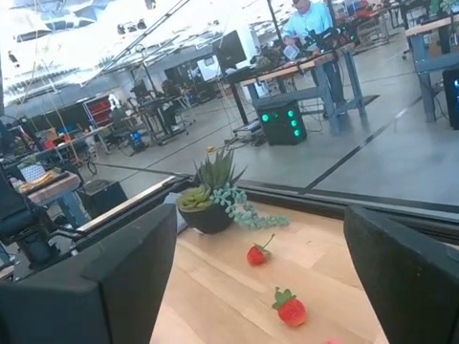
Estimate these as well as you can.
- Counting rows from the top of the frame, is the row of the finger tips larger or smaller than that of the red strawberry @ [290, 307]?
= Smaller
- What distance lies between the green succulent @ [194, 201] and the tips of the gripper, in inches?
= 17.0
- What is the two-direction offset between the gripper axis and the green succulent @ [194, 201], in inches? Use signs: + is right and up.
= [-3.3, -6.9]
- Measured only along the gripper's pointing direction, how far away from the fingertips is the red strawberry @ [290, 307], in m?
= 0.151
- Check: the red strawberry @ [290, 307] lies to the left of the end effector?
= No
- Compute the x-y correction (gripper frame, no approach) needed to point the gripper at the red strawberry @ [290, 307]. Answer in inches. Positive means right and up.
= [1.7, -7.2]
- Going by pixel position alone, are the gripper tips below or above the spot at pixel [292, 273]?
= Above
